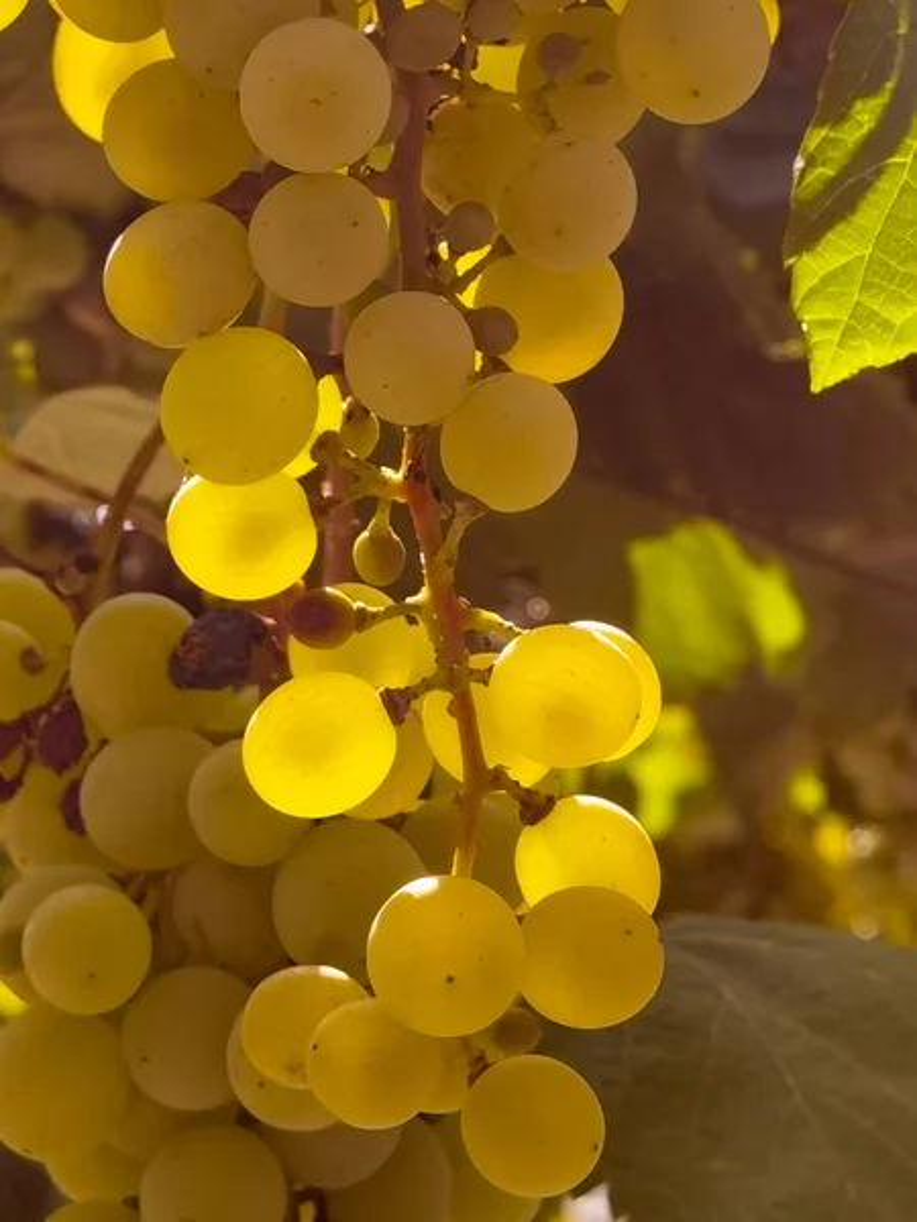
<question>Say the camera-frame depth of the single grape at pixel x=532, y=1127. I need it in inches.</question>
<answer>Somewhere near 9.6 in.</answer>
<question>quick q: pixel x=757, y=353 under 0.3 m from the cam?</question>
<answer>Nope</answer>
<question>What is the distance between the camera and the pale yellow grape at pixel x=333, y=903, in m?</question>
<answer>I'd estimate 0.275 m.</answer>
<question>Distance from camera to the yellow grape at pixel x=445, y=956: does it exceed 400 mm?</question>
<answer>Nope</answer>
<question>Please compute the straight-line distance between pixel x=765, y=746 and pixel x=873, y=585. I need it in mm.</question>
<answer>About 51 mm, straight-line.</answer>
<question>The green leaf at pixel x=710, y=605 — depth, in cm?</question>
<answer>Roughly 56.8 cm.</answer>
